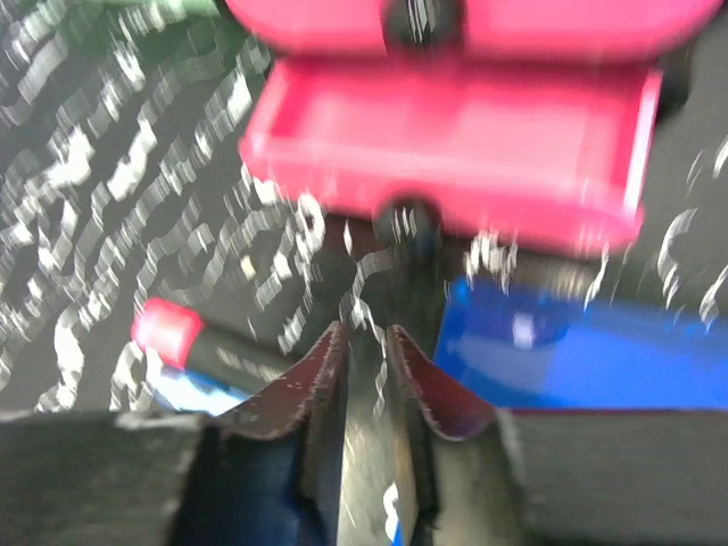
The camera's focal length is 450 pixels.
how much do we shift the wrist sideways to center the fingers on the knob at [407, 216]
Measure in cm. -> The left/right gap between the gripper fingers and the knob at [407, 216] measures 1.9 cm right.
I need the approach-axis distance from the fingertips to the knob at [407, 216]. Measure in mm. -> The forward offset of the knob at [407, 216] from the gripper's fingertips along the gripper's axis is 68 mm.
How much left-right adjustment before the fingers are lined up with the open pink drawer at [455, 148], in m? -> The left/right displacement of the open pink drawer at [455, 148] relative to the tool tip is 0.046 m right.
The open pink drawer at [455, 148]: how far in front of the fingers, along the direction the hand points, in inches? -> The axial distance from the jaws to the open pink drawer at [455, 148] is 4.5 in.
